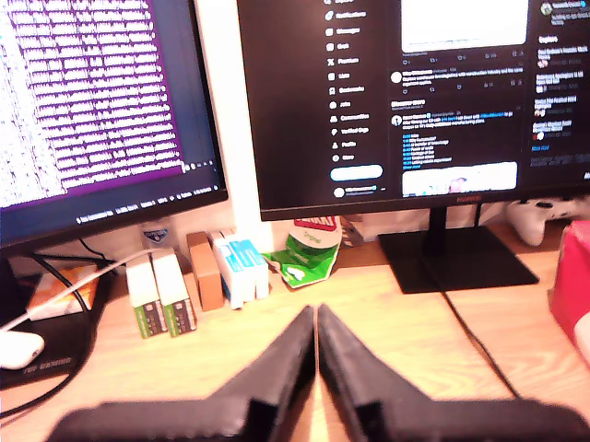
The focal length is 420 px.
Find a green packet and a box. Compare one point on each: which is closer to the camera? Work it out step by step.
Green packet: at (306, 262), depth ≈ 64.9 cm
Box: at (206, 271), depth ≈ 55.9 cm
Depths: 55.9 < 64.9
Closer to the camera: box
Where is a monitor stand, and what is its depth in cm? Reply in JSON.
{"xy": [467, 258], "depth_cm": 63.7}
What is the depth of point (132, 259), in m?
0.618
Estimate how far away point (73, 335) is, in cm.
50.9
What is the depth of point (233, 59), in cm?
56.8
